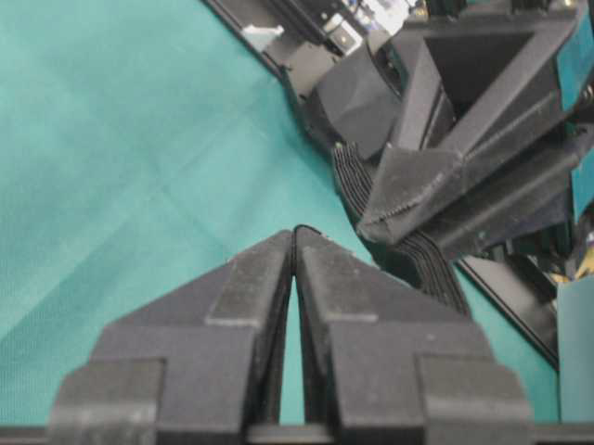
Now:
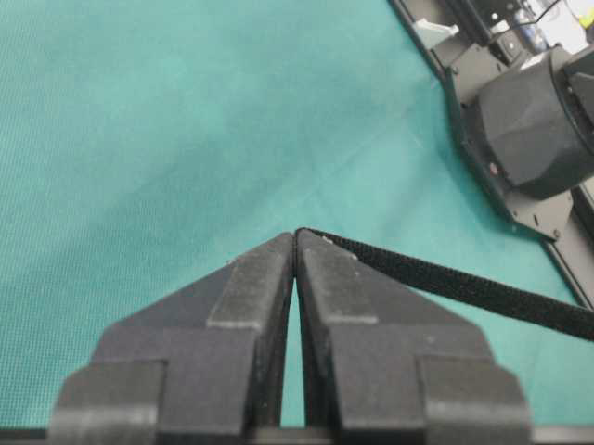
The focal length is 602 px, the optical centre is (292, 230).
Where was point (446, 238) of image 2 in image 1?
[305, 215]
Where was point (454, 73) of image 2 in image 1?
[288, 69]
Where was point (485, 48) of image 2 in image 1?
[321, 46]
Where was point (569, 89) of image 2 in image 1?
[389, 64]
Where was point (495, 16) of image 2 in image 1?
[324, 15]
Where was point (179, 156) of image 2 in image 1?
[13, 174]
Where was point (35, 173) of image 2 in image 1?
out of view
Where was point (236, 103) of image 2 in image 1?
[67, 121]
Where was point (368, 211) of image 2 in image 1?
[220, 201]
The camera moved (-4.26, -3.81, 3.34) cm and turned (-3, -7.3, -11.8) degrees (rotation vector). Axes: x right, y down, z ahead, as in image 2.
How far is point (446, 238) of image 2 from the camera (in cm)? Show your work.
In image 1: (305, 215)
Lens distortion: small
With the camera's turn undone = (305, 215) rotated by (3, 7.3, 11.8) degrees = (388, 194)
Shift in x = 388 − 446 = -58 px
Pixels from centre = 388 − 292 = 96 px
Depth = (focal length × move right − pixels from centre × move ahead) ÷ shift = (602 × (-4.26) − 96 × 3.34) ÷ (-58) = (-2564.52 − 320.64) ÷ (-58) = -2885.16 ÷ (-58) = 49.7 cm
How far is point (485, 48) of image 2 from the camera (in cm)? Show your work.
In image 1: (321, 46)
Lens distortion: small
With the camera's turn undone = (321, 46) rotated by (3, 7.3, 11.8) degrees = (441, 26)
Shift in x = 441 − 485 = -44 px
Pixels from centre = 441 − 292 = 149 px
Depth = (focal length × move right − pixels from centre × move ahead) ÷ shift = (602 × (-4.26) − 149 × 3.34) ÷ (-44) = (-2564.52 − 497.66) ÷ (-44) = -3062.18 ÷ (-44) = 69.6 cm
